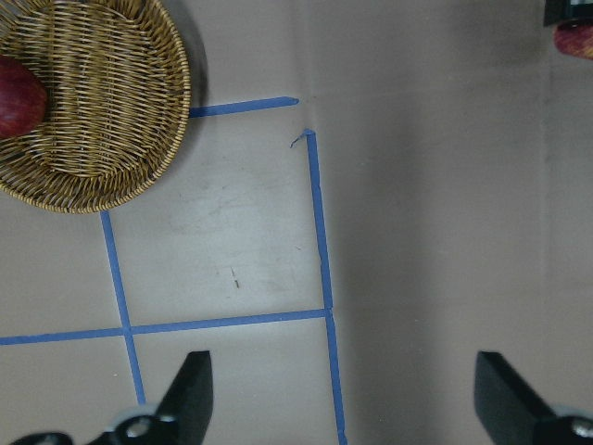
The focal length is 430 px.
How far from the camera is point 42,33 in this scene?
0.428m

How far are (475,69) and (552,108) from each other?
89mm

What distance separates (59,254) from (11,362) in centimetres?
15.6

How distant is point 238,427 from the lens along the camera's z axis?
0.522 meters

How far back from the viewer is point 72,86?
438mm

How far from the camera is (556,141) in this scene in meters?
0.443

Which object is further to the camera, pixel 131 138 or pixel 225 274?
pixel 225 274

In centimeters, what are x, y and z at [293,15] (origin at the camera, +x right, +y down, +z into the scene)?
(-1.1, -20.4, 42.6)

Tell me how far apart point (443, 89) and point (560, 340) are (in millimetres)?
310

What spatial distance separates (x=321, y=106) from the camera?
443 mm

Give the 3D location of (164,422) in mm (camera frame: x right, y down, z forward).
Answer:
(-33, 47, 102)

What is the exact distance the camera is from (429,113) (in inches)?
17.35

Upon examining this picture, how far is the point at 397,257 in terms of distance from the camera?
1.549 feet

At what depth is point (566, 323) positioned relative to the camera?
0.482 metres

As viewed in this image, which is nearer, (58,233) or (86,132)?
(86,132)

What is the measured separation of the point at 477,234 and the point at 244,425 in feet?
1.158

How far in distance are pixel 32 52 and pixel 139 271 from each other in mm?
248

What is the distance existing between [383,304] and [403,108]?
0.695 feet

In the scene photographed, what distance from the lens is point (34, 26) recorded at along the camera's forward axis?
0.426m

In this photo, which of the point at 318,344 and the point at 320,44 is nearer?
the point at 320,44

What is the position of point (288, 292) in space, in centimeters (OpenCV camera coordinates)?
(-1.8, 7.9, 48.4)
